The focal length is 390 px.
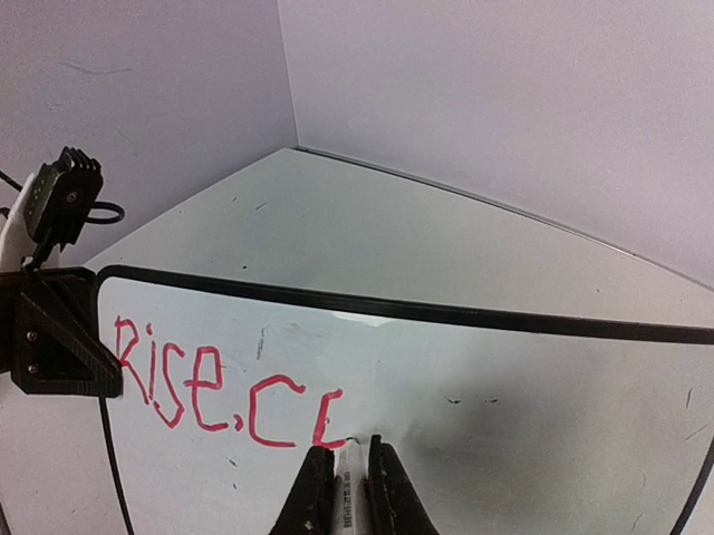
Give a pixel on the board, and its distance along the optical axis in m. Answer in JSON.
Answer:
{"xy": [502, 412], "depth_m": 0.119}

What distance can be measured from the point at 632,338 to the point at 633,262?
0.406m

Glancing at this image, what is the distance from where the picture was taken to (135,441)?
0.168 meters

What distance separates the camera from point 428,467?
0.415ft

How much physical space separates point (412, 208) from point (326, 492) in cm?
49.3

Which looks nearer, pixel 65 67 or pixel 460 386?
pixel 460 386

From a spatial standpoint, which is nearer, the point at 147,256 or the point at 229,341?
the point at 229,341

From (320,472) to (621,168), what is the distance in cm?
51.9

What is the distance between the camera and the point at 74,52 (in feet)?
1.304

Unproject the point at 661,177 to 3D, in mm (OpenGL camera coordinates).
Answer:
(398, 115, -370)

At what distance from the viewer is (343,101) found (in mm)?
661

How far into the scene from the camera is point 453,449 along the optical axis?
12.4 cm

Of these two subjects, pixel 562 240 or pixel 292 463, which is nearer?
pixel 292 463

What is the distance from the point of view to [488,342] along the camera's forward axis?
4.69 inches

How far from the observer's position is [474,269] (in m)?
0.429

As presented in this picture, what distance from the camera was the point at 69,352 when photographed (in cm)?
17.1

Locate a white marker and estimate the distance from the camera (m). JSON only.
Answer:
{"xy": [350, 490], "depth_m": 0.075}

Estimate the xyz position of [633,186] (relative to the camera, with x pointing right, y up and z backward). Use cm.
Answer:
(37.5, 10.7, -40.5)

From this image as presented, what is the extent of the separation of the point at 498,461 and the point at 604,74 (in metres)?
0.467
